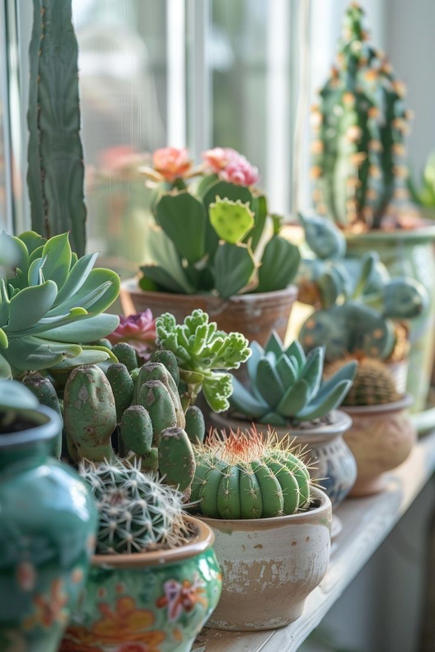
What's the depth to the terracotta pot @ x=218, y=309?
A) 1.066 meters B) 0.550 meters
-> A)
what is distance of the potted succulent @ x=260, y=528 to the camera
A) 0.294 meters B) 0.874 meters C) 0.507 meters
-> B)
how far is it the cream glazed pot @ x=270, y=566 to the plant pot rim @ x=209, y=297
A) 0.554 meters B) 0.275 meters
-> B)
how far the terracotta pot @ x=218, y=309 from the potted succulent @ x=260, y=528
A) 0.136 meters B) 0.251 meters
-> B)
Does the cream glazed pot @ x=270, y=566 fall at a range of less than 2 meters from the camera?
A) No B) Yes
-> B)
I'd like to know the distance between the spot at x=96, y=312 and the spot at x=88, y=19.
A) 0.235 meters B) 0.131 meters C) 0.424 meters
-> C)
